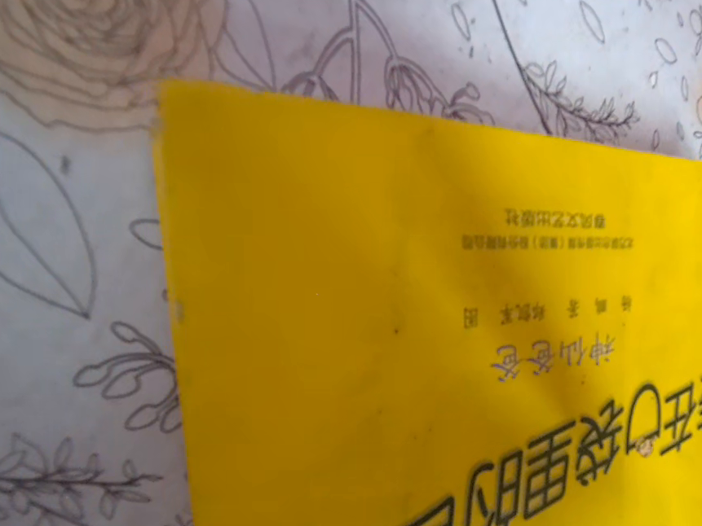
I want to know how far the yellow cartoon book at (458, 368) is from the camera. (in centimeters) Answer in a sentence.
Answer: Seen from the camera, the yellow cartoon book at (458, 368) lies at a depth of 9.5cm.
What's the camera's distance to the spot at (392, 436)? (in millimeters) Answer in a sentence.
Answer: The range from the camera to the spot at (392, 436) is 90mm.
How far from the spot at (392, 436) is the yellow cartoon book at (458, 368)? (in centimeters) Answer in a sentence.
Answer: The actual distance between the yellow cartoon book at (458, 368) and the spot at (392, 436) is close to 1.6cm.
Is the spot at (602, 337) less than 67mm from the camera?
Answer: no
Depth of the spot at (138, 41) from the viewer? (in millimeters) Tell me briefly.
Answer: The camera is separated from the spot at (138, 41) by 101mm.
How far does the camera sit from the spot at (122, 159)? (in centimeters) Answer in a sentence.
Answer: In camera coordinates, the spot at (122, 159) has a depth of 9.8cm.
